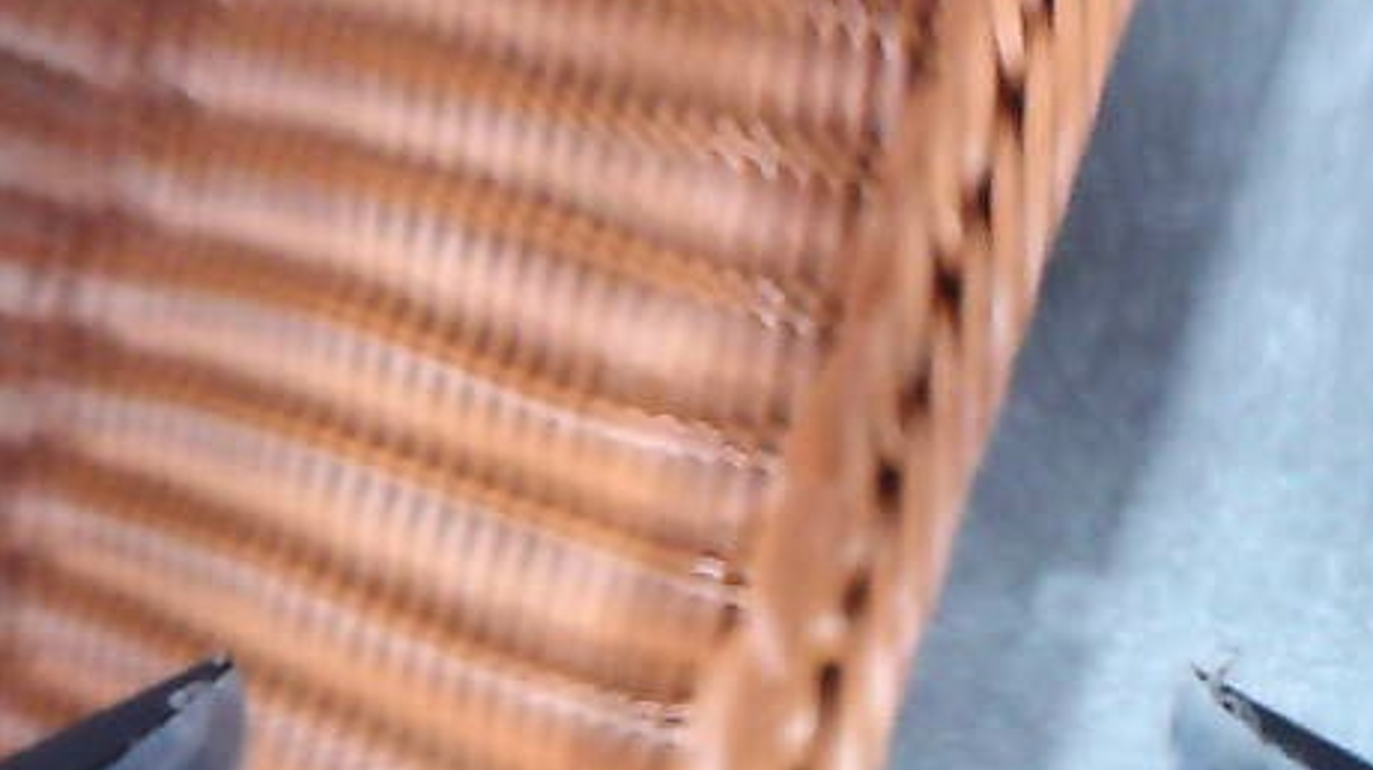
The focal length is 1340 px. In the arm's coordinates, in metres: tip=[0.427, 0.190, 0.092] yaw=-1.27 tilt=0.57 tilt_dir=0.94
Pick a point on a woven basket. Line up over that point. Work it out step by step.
Woven basket: pixel (410, 210)
Going straight down, the gripper lands at: (802, 676)
Offset right in the image ≈ -0.082 m
Offset up in the image ≈ 0.069 m
Image right, in the arm's axes = (cos(yaw), sin(yaw)) = (cos(-1.27), sin(-1.27)) = (0.296, -0.955)
Image up, in the arm's axes = (-sin(yaw), cos(yaw)) = (0.955, 0.296)
Move = offset right × image right + offset up × image up = -0.082 × (0.296, -0.955) + 0.069 × (0.955, 0.296) = (0.042, 0.099) m
Goal = tip + move = (0.427, 0.190) + (0.042, 0.099) = (0.469, 0.289) m
Length of the move = √(0.042² + 0.099²) = 0.108 m
Lined up before the move (within 0.02 m)? 0.108 ≥ 0.02, so no
